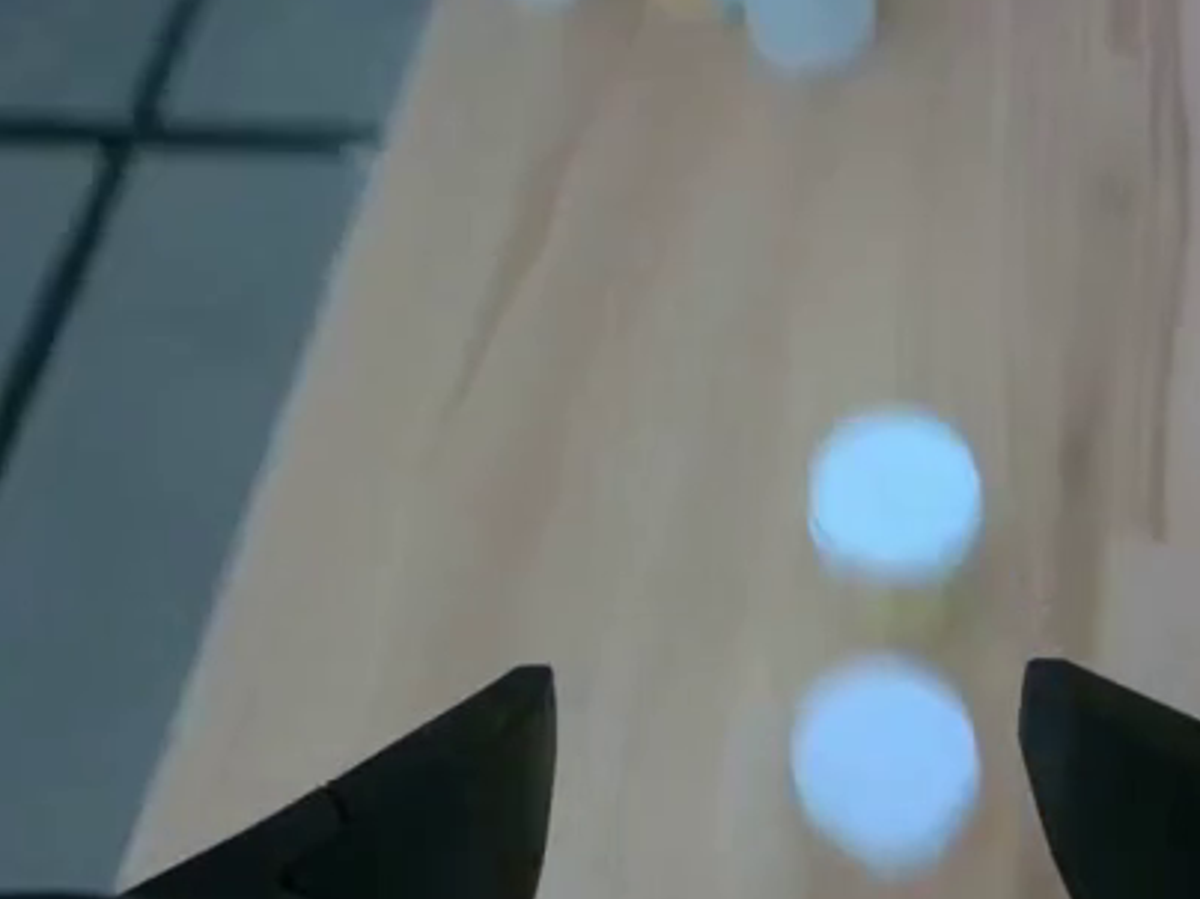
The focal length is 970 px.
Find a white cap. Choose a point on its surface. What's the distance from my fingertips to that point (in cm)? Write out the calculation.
Where the fingertips would meet: pixel (786, 709), depth: about 11.0 cm
White cap: pixel (882, 727), depth: about 13.6 cm
Forward = object depth - fingertip depth = 13.6 - 11.0 = 2.6 cm
Right of the fingertips: about 1.6 cm
Down from the fingertips: about 0.7 cm
Straight-line distance = sqrt(forward^2 + right^2 + down^2) = sqrt(2.6^2 + 1.6^2 + 0.7^2) = 3.1 cm
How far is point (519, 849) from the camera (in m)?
0.091
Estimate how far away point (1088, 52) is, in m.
0.410
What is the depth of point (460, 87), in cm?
27.5
